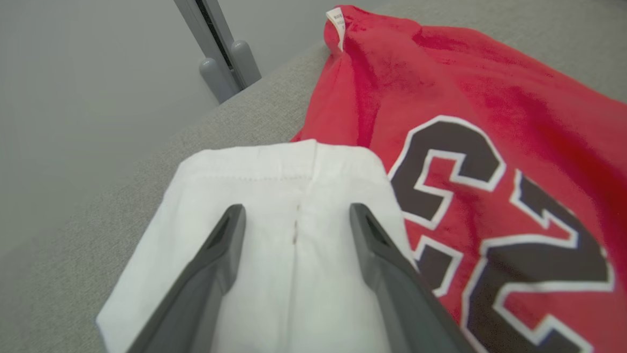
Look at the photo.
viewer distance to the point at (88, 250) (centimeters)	19.4
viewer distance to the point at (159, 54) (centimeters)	42.4
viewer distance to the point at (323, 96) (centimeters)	18.8
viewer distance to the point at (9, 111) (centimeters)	34.4
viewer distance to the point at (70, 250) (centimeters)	19.9
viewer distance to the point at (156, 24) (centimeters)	39.1
